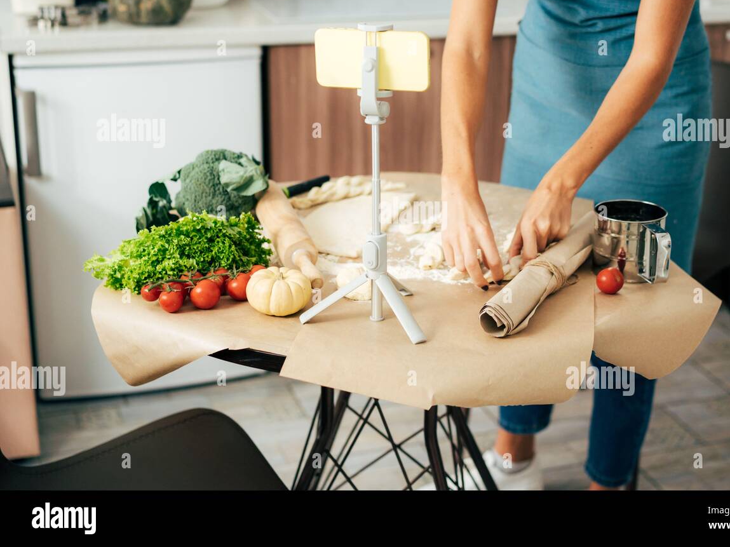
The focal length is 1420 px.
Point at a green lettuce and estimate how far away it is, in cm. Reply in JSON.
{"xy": [182, 250], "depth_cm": 185.9}
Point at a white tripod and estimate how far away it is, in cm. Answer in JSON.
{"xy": [376, 234], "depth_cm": 179.1}
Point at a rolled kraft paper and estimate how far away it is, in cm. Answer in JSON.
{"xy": [537, 281], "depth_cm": 182.7}
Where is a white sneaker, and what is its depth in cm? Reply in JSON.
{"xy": [499, 475], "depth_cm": 265.4}
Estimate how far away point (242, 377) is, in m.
3.230
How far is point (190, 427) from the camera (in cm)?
211.6
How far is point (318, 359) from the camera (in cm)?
172.9
